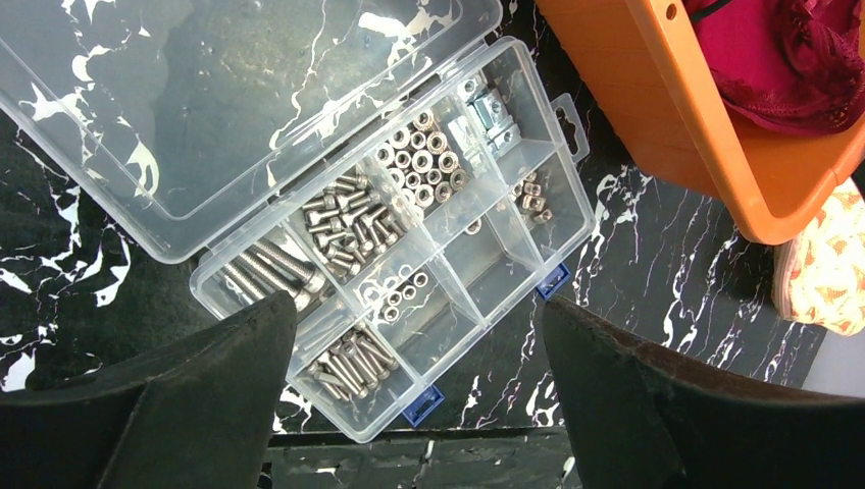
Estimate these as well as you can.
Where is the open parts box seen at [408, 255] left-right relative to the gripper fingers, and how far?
The off-center distance of the open parts box seen at [408, 255] from the gripper centerline is 7 millimetres left.
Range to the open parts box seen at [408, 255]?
The distance from the camera to the open parts box seen at [408, 255] comes out to 256 millimetres.
